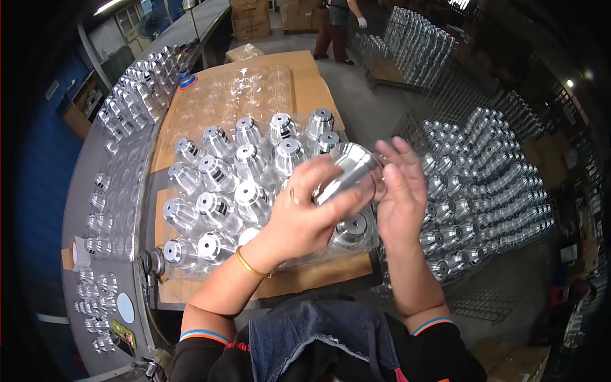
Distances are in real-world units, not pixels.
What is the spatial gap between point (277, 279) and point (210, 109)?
0.742 metres

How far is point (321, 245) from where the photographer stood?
23.9 centimetres

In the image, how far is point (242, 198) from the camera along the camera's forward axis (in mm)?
419

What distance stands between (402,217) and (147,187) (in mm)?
878

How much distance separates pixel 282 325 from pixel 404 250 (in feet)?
0.602

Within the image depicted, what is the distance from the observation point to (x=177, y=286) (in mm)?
462

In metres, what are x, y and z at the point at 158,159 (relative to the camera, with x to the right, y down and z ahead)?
(-0.664, -0.190, 0.608)

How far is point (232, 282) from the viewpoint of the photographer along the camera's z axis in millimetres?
244

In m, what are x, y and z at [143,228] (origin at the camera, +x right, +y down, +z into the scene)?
(-0.657, 0.092, 0.519)

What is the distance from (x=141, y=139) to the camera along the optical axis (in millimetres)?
622

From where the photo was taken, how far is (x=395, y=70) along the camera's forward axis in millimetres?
2186

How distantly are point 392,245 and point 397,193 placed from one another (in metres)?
0.076

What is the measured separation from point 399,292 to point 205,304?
31.2cm

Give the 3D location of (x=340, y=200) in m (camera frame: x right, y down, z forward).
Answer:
(0.022, -0.003, 0.186)

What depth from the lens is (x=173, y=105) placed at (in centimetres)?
71.3

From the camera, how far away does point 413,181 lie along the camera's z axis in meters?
0.224

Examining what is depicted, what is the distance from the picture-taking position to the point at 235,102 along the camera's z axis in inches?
27.96

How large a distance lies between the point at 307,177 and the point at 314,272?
0.394m
